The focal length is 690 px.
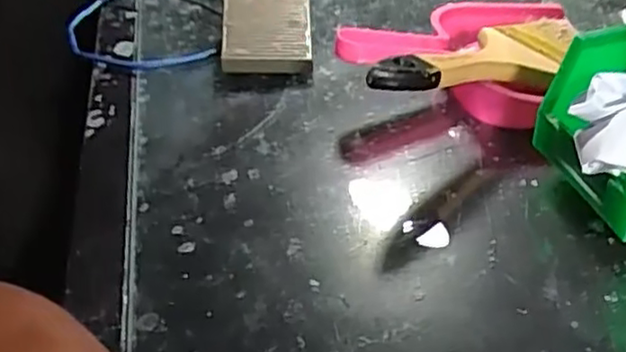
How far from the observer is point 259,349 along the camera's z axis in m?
0.342

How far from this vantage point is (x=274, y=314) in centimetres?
36.0

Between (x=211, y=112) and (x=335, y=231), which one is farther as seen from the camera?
(x=211, y=112)

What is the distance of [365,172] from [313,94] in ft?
0.367

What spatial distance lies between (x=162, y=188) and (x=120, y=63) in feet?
0.589

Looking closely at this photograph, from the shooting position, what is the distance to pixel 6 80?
133.0 cm

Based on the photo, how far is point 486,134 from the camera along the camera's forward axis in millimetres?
468

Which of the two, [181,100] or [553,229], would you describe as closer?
[553,229]

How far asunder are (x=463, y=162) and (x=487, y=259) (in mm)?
95

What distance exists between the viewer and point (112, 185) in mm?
478

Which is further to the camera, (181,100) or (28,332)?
(181,100)

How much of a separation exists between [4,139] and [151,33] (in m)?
0.883

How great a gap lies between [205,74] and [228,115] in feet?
0.214

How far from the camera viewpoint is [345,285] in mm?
371

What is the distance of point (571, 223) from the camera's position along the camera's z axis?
1.267ft

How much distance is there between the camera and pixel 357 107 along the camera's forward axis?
20.40 inches

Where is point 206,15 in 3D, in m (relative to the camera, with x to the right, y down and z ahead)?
(-0.088, -0.137, 0.655)

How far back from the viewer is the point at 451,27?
54.9 cm

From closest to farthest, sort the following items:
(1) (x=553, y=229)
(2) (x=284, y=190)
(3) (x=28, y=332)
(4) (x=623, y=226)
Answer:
1. (3) (x=28, y=332)
2. (4) (x=623, y=226)
3. (1) (x=553, y=229)
4. (2) (x=284, y=190)

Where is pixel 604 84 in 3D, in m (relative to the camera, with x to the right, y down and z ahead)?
(0.160, -0.051, 0.367)

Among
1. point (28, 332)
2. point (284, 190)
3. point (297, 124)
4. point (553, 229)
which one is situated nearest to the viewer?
point (28, 332)

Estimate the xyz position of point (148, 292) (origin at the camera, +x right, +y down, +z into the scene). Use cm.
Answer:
(-8.5, 6.3, 38.4)

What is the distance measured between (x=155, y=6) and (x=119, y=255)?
34.1cm
